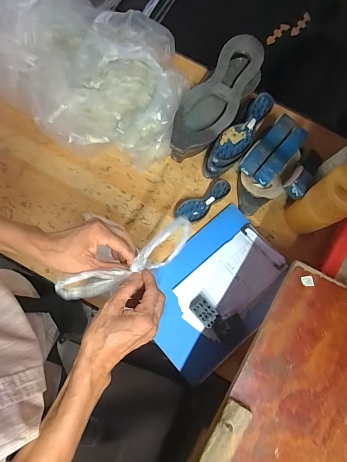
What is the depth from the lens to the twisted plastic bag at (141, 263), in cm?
43.7
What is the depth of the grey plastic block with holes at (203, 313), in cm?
61.1
